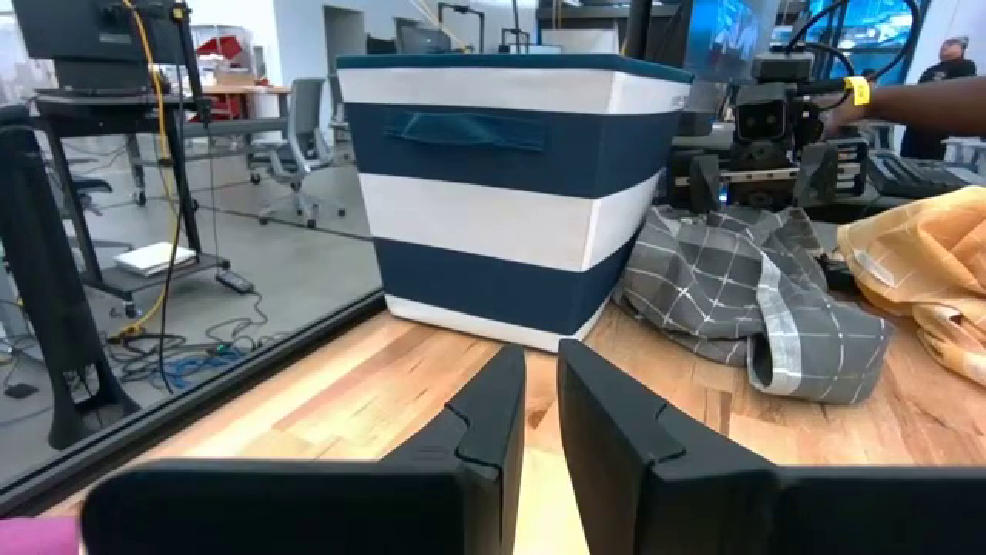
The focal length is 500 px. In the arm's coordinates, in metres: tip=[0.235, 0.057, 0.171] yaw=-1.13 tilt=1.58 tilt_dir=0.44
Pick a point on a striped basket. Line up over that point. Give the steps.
Striped basket: pixel (512, 145)
Spot straight below the gripper: below the picture
Gap right in the picture ≈ 0.001 m
Gap up in the picture ≈ 0.314 m
Picture right, in the arm's axes = (cos(yaw), sin(yaw)) = (cos(-1.13), sin(-1.13)) = (0.427, -0.904)
Picture up, in the arm's axes = (-sin(yaw), cos(yaw)) = (0.904, 0.427)
Move = gap right * picture right + gap up * picture up = 0.001 * (0.427, -0.904) + 0.314 * (0.904, 0.427) = (0.284, 0.133) m
Goal = tip + move = (0.235, 0.057) + (0.284, 0.133) = (0.519, 0.190) m
Length of the move = sqrt(0.284^2 + 0.133^2) = 0.314 m
Lined up to begin with (within 0.02 m)? 0.314 >= 0.02, so no
